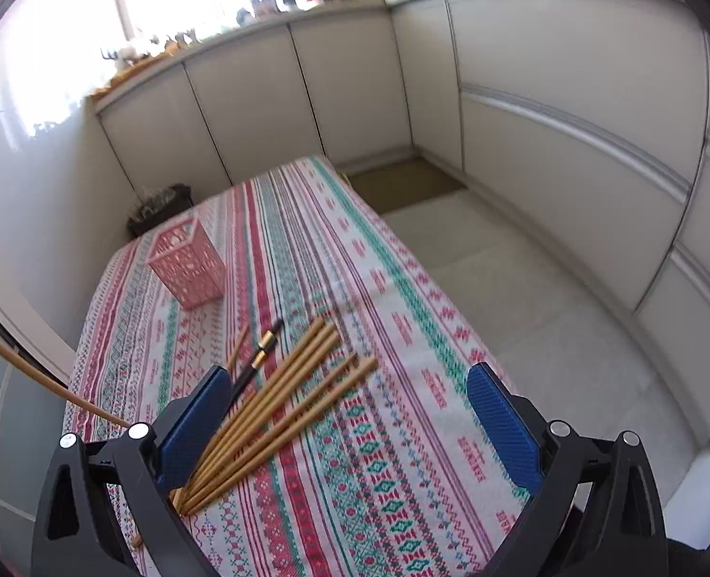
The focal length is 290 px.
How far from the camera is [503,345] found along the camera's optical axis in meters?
0.573

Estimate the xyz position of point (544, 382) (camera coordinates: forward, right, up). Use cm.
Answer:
(49.1, 39.1, -19.4)

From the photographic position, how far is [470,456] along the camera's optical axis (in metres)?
0.184

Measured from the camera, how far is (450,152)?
95.9 centimetres

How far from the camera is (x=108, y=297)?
17.35 inches

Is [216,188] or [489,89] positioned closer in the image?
[489,89]

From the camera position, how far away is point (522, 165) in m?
0.644

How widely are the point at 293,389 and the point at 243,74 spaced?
3.524 feet

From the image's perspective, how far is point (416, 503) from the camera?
0.556ft

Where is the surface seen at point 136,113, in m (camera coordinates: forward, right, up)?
(0.717, -0.813, 0.653)

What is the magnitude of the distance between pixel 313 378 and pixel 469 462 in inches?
6.27

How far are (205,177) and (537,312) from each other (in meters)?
1.218

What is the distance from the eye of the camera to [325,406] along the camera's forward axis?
240 millimetres

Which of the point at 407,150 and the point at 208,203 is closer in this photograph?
the point at 208,203

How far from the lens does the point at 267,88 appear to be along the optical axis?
2.835 ft

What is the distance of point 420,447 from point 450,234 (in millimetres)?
746

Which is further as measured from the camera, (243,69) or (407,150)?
(407,150)
